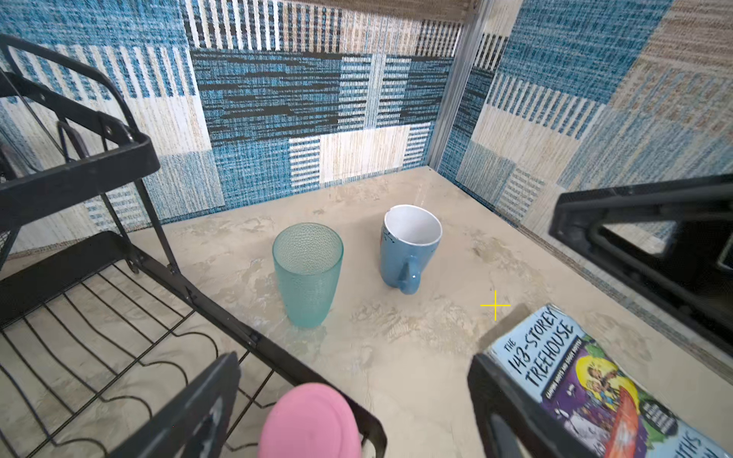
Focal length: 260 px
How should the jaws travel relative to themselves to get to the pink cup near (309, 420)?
Left by 1.1 inches, down by 3.3 inches and forward by 1.0 inches.
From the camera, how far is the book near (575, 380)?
11.7 inches.
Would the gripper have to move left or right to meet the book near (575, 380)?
Right.
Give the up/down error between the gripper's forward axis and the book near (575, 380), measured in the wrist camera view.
Down by 7.9 inches.
